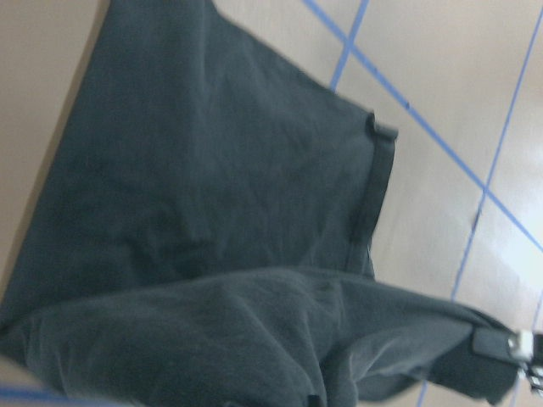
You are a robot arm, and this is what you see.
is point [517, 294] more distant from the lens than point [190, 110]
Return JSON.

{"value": true}

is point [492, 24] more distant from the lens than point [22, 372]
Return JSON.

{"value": true}

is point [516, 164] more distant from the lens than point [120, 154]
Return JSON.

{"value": true}

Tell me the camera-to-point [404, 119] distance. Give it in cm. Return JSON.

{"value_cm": 50.9}

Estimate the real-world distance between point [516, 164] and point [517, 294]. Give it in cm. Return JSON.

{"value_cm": 27.9}

